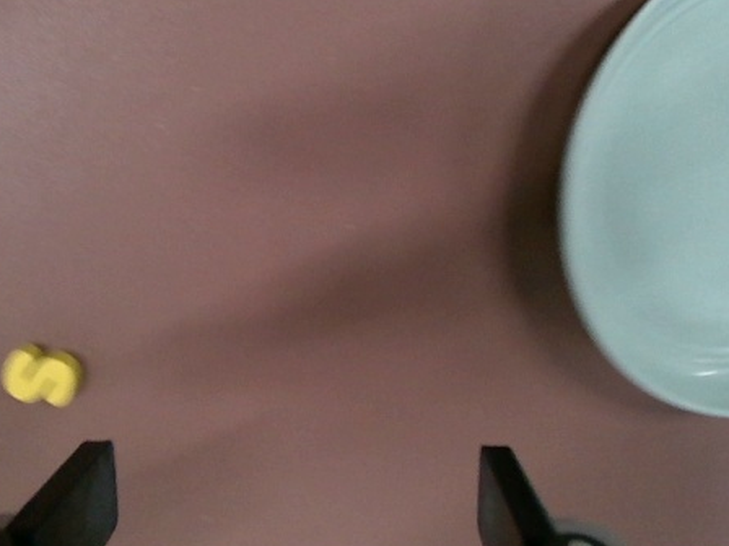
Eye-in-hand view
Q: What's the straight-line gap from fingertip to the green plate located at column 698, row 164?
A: 20.4 cm
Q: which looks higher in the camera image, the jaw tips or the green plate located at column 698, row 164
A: the green plate located at column 698, row 164
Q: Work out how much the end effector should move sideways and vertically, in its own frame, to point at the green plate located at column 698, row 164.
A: right: 15.9 cm; up: 7.6 cm
